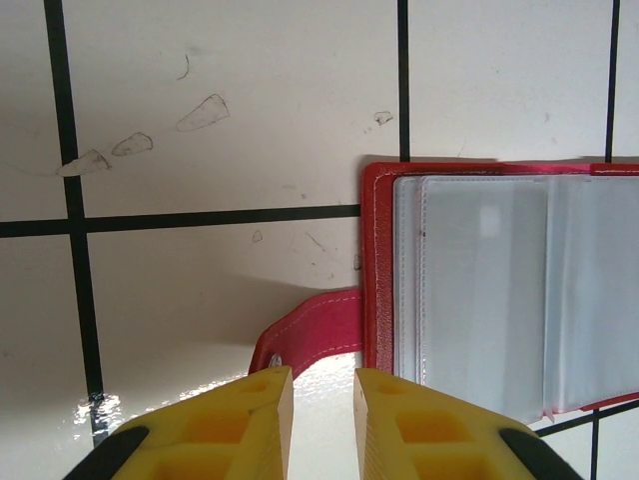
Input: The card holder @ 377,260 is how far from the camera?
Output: Approximately 12.9 centimetres.
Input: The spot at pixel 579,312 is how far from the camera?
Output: Approximately 15.8 centimetres.
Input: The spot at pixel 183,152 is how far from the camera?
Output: Approximately 11.1 centimetres.
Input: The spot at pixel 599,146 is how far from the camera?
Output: Approximately 16.4 centimetres.
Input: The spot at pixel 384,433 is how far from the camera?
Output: Approximately 6.2 centimetres.
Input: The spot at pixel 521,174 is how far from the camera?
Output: Approximately 15.0 centimetres.
